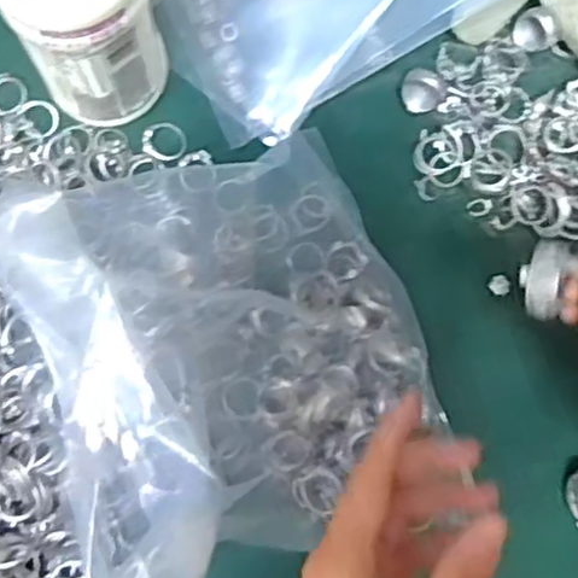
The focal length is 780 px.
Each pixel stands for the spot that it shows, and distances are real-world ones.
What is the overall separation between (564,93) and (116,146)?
0.806ft

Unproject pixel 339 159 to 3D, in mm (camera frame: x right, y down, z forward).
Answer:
(27, -73, 440)

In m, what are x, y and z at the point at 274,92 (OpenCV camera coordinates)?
(-0.009, -0.108, 0.419)

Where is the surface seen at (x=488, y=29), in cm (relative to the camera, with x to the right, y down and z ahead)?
(10.8, -14.5, 44.0)

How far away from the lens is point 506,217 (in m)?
0.427

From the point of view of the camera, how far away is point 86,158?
1.322 ft

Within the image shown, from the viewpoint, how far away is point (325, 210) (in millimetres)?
414

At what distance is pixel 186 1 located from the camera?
422mm

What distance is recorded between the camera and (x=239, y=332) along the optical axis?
40.3cm

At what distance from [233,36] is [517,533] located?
0.960 feet

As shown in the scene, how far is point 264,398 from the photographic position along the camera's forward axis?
0.393 m

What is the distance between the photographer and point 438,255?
0.432 m

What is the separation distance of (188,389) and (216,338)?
0.029 m

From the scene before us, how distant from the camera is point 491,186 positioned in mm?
427

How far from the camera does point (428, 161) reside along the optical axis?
42.8 centimetres
